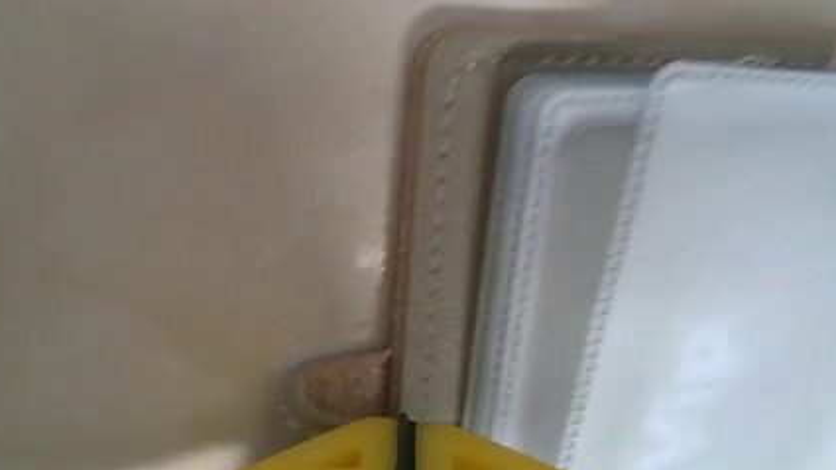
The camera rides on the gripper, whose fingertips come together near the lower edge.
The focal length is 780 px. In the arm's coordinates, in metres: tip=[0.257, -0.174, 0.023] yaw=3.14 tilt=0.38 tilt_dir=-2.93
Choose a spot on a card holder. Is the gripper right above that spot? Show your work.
Card holder: pixel (795, 201)
Spot straight below the gripper: (379, 414)
Error right in the picture ≈ 0.055 m
Error up in the picture ≈ 0.026 m
Picture right, in the arm's axes = (cos(yaw), sin(yaw)) = (cos(3.14), sin(3.14)) = (-1.000, 0.002)
Picture up, in the arm's axes = (-sin(yaw), cos(yaw)) = (-0.002, -1.000)
Move = error right × picture right + error up × picture up = 0.055 × (-1.000, 0.002) + 0.026 × (-0.002, -1.000) = (-0.055, -0.026) m
Target = tip + move = (0.257, -0.174) + (-0.055, -0.026) = (0.202, -0.200) m
Distance to move = √((-0.055)² + (-0.026)²) = 0.061 m
Lined up (within 0.02 m)? 0.061 ≥ 0.02, so no
